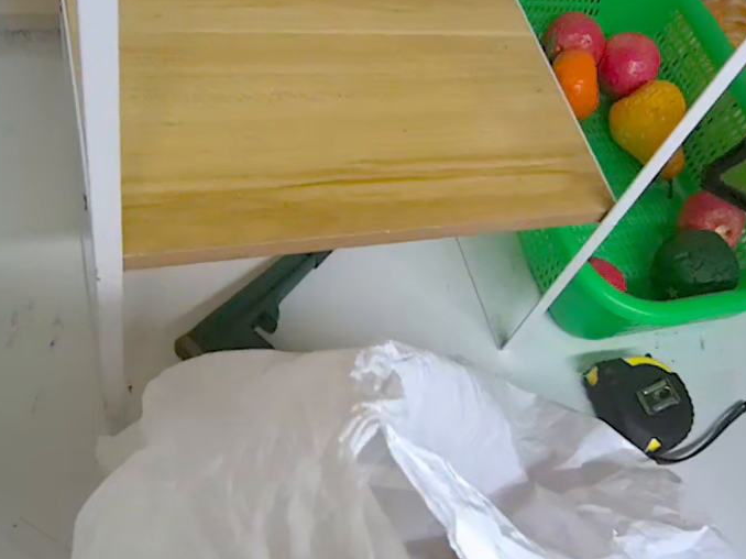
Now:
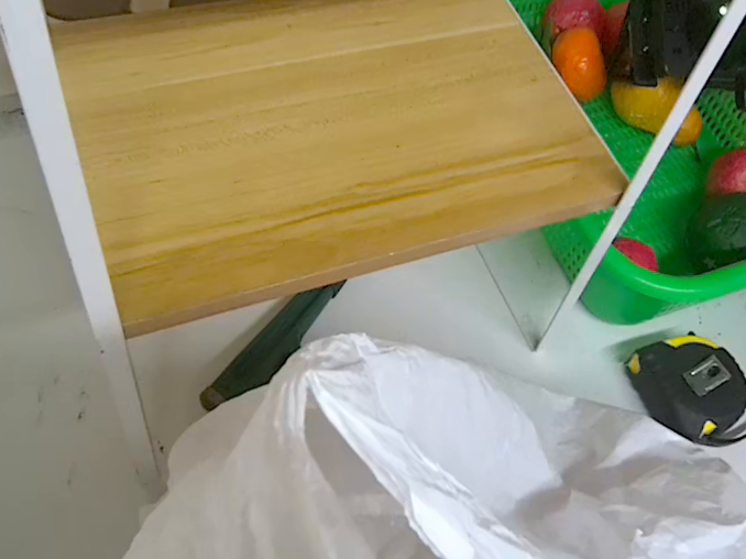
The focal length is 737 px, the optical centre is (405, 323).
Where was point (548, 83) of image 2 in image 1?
[551, 96]
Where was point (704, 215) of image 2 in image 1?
[673, 247]
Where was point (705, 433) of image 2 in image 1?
[650, 449]
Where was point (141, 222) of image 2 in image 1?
[149, 161]
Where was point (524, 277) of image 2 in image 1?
[499, 280]
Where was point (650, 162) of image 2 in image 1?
[636, 189]
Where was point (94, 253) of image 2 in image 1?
[112, 181]
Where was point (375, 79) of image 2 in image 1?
[390, 64]
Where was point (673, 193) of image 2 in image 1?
[646, 222]
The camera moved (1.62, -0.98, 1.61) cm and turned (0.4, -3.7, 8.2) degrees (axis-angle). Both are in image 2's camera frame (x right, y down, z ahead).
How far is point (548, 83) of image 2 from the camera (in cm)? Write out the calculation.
Match in image 1: (551, 96)
Lens distortion: small, but non-square pixels can throw off triangulation
Depth ≈ 45.0 cm
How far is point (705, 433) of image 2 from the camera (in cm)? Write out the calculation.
Match in image 1: (650, 449)
Lens distortion: small, but non-square pixels can throw off triangulation
Depth ≈ 50.0 cm
